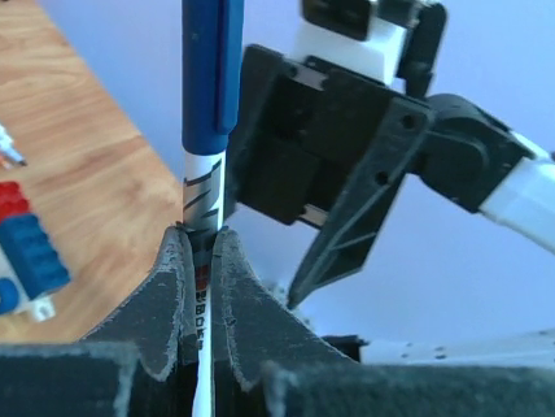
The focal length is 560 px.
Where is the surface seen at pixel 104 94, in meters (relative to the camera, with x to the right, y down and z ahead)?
(-0.238, -0.157, 0.741)

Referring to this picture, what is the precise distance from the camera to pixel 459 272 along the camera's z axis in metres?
0.803

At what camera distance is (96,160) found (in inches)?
25.01

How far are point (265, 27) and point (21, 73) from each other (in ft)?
1.051

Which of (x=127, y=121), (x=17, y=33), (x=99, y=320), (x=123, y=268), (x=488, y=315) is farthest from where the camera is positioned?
(x=488, y=315)

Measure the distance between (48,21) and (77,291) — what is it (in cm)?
42.6

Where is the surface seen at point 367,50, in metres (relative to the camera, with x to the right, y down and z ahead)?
(0.049, -0.089, 0.316)

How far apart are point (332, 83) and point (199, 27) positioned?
0.209m

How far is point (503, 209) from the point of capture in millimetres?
407

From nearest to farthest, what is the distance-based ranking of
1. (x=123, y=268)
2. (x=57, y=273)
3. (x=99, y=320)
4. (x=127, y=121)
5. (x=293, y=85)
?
(x=293, y=85)
(x=57, y=273)
(x=99, y=320)
(x=123, y=268)
(x=127, y=121)

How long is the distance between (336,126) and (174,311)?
9.57 inches

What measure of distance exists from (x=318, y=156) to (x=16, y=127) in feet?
1.200

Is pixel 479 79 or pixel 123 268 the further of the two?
pixel 479 79

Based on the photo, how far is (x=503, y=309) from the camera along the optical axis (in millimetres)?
808

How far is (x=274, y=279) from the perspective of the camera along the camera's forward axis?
855 mm

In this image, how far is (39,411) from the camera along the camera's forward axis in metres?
0.031

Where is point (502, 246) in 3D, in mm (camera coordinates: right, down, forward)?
(294, 48, 783)

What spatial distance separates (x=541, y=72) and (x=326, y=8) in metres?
0.490

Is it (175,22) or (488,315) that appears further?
(488,315)

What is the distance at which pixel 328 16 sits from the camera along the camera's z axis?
30.5cm

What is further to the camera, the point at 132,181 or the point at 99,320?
the point at 132,181

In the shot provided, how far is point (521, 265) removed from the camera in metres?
0.786

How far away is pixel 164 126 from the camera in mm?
808
